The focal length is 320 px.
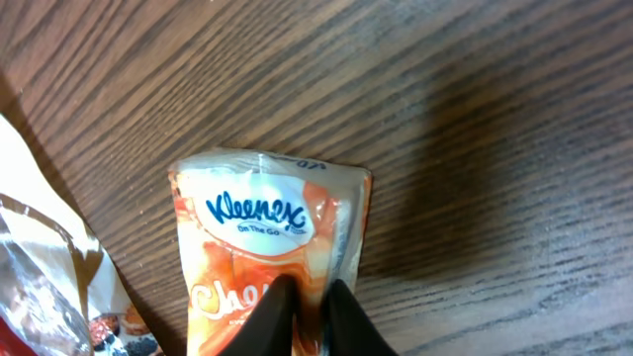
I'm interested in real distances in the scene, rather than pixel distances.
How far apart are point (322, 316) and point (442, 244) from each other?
39mm

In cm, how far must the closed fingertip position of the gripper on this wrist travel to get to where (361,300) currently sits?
2.1

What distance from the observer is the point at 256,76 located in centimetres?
9.6

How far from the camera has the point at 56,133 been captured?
138 mm

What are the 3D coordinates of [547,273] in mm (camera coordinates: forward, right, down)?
(83, 61, 25)

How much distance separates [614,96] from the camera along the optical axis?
6.8 cm

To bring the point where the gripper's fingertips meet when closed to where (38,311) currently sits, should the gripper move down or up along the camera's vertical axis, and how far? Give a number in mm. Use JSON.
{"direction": "down", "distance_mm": 25}

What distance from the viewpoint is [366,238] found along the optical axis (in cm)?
9.9

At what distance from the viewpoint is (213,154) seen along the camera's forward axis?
0.103 meters

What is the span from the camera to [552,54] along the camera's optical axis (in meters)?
0.069

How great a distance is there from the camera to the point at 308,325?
0.088m

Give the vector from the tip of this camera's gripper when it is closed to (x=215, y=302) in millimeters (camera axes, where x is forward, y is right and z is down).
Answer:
(7, -31, 5)

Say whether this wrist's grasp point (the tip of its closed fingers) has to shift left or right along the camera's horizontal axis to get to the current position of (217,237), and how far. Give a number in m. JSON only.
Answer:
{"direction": "left", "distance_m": 0.029}

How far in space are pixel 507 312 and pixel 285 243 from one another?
0.066 m

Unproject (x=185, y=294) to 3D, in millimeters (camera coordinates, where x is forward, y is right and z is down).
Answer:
(138, -56, 51)

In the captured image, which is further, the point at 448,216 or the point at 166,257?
the point at 166,257

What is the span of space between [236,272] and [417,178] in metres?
0.060

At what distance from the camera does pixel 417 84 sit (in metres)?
0.081

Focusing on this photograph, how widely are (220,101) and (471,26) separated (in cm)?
7.4

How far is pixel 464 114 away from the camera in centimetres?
7.9

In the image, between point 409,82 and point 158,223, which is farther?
point 158,223

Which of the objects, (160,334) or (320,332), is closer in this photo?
(320,332)

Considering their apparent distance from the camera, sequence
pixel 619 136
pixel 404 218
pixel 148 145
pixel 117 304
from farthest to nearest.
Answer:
pixel 117 304, pixel 148 145, pixel 404 218, pixel 619 136

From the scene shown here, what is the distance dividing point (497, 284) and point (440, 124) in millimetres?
48

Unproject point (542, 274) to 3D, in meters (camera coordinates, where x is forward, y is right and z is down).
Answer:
(0.083, 0.060, 0.026)

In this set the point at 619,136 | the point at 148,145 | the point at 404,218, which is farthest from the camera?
the point at 148,145

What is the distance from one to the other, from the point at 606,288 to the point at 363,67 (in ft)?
0.270
